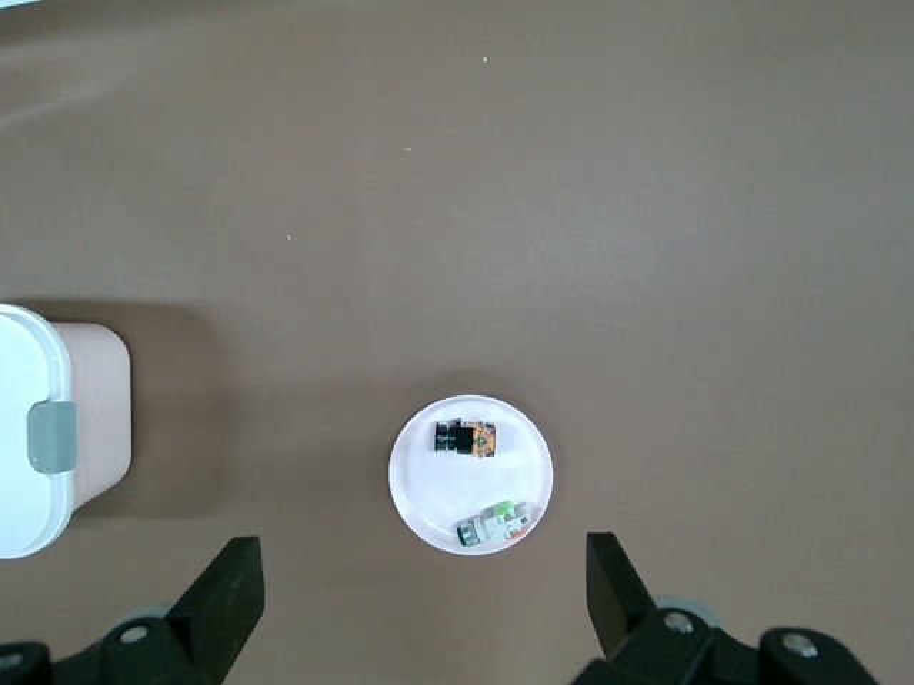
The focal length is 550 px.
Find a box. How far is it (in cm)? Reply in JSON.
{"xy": [37, 428], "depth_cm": 49.4}
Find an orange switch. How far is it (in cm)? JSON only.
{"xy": [467, 440], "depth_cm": 60.3}
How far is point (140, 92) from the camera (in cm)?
62.5
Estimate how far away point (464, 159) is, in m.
0.61
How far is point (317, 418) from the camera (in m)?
0.64
